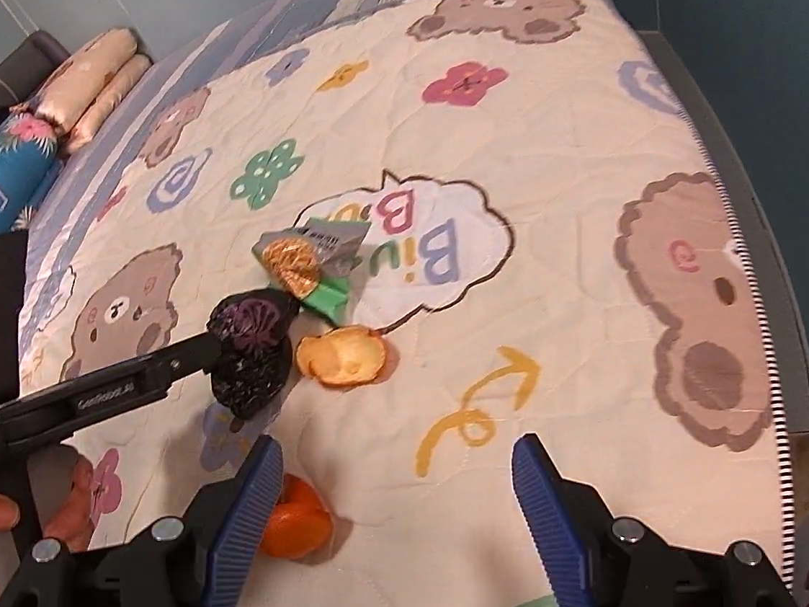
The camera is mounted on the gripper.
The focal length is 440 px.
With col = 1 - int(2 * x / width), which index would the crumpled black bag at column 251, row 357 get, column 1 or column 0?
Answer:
column 1
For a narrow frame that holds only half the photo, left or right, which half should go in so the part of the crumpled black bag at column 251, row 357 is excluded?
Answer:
right
